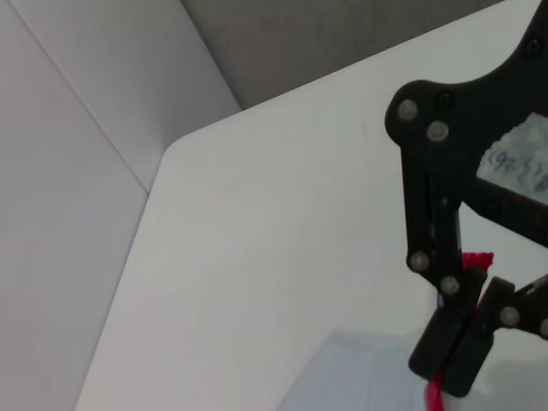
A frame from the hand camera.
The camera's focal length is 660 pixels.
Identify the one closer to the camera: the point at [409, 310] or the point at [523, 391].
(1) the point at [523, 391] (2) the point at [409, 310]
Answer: 1
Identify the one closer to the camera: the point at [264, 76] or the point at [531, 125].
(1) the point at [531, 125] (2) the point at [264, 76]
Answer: 1
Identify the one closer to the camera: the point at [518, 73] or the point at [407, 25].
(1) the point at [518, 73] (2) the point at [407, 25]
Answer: 1
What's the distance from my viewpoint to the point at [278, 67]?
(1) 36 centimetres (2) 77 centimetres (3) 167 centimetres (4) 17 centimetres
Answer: 2
